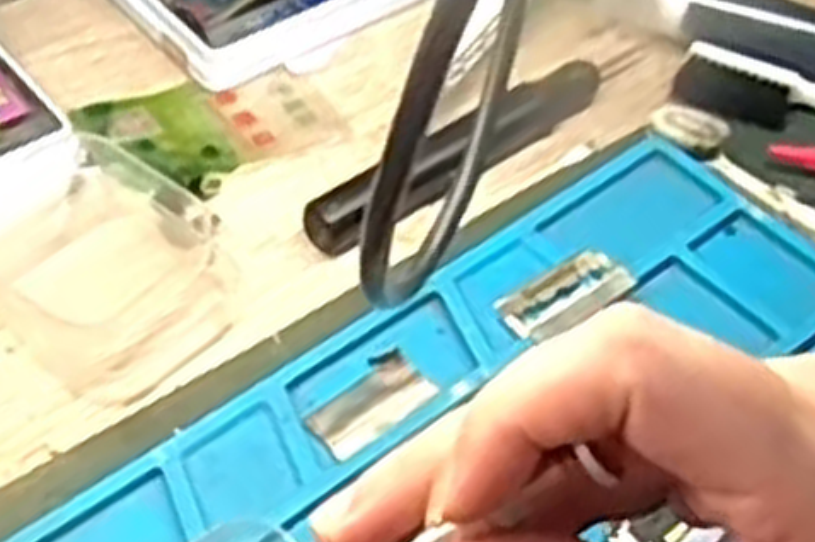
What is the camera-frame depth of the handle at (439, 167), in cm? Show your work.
Edges: (306, 238), (600, 72)
Real span across the view ≈ 11.1 cm
Apparent span = √((600 - 306)² + (238 - 72)²) = 338 px
Focal length ≈ 1350 px
Distance = focal length · real span / apparent span = 1350 · 11.1 / 338 = 44.3 cm
